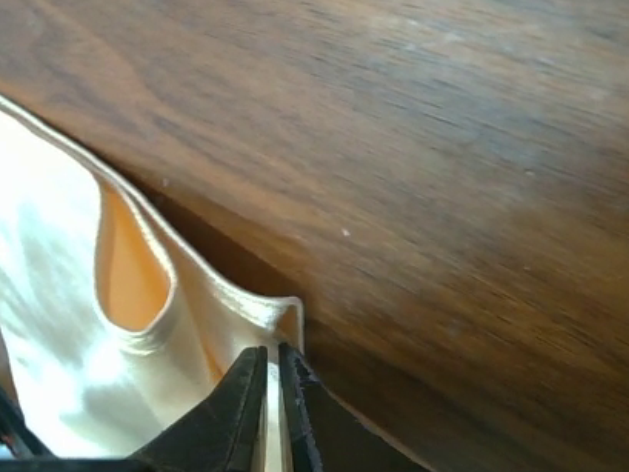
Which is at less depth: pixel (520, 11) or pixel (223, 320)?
Looks like pixel (520, 11).

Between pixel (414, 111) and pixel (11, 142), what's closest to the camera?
Pixel (414, 111) is nearer the lens.

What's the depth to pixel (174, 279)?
Approximately 172 millimetres.

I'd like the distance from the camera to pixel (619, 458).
Roughly 97 millimetres from the viewpoint.

